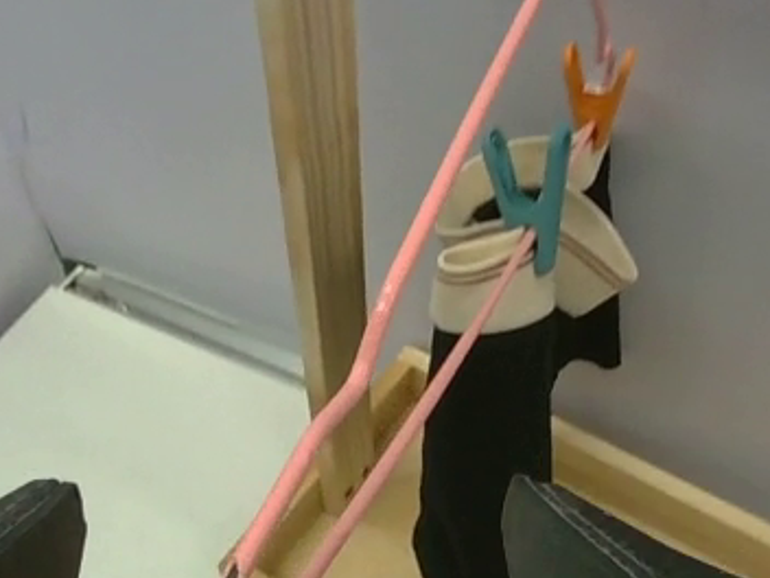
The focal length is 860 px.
Prompt: Is my hand nearer to the teal clothespin at (523, 211) or to the orange clothespin at (591, 101)?
Response: It's the teal clothespin that's closer.

